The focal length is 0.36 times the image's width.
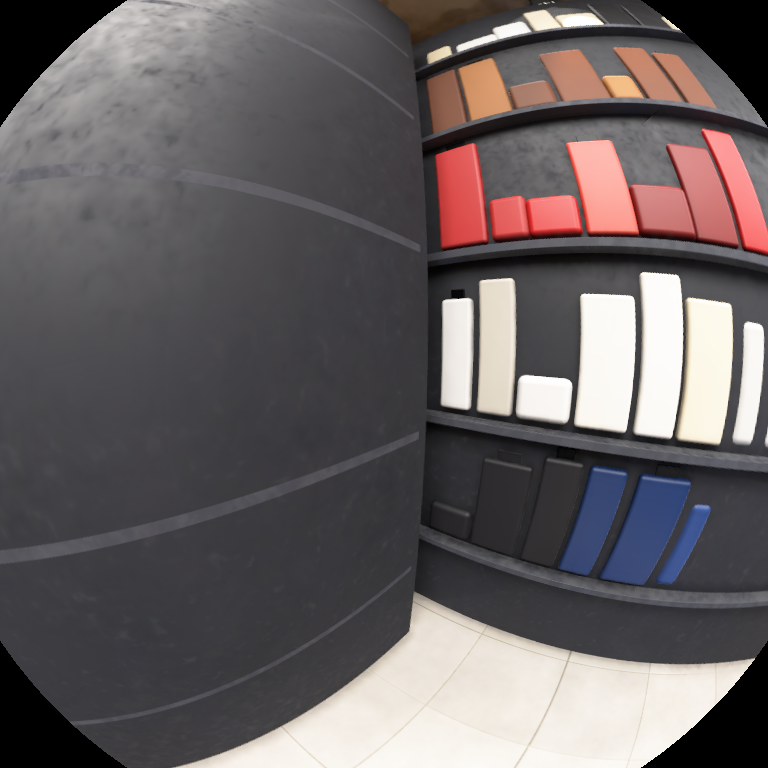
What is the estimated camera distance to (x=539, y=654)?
1.915ft

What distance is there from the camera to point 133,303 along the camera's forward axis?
21.3 centimetres

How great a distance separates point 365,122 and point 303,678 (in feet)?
4.49

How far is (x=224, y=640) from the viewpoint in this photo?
0.939 ft

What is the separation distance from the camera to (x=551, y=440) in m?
0.59

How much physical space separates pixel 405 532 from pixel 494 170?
3.528 feet

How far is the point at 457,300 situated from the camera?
75.2 centimetres

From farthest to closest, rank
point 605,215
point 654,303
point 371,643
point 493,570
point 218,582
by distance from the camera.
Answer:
point 493,570 → point 371,643 → point 605,215 → point 654,303 → point 218,582

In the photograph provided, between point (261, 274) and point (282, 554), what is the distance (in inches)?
17.51

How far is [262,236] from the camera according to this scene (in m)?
0.33

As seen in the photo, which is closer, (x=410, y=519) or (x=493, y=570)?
(x=410, y=519)

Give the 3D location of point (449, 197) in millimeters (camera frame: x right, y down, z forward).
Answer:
(202, -575, 710)

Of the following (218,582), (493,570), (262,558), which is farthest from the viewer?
(493,570)

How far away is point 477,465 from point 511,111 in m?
1.10

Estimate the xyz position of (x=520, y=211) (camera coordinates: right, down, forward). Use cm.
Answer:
(36.3, -45.8, 57.9)

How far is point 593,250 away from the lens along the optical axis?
48.2 cm

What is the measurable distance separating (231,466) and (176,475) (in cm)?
8.0

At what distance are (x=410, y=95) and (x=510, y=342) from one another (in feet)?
2.70

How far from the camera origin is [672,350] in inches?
15.09

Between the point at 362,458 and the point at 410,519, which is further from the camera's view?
the point at 410,519

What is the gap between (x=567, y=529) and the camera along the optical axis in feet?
1.95

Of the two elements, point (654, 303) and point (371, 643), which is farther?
point (371, 643)

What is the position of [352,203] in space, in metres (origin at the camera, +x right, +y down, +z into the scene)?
(-0.058, -0.332, 0.436)
